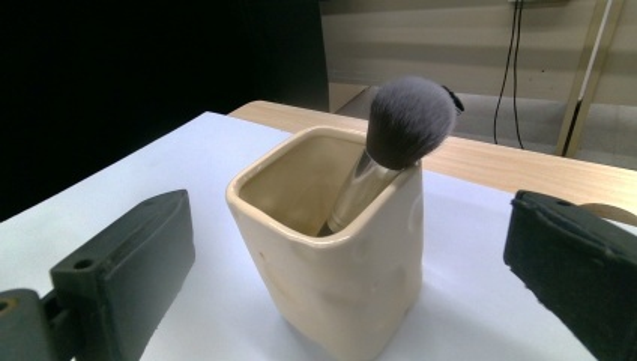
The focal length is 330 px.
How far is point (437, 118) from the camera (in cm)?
12.9
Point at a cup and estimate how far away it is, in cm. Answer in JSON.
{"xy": [341, 279], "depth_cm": 13.8}
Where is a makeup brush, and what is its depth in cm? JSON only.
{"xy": [416, 107], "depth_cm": 12.8}
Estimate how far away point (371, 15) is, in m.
1.367
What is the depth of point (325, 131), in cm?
19.8
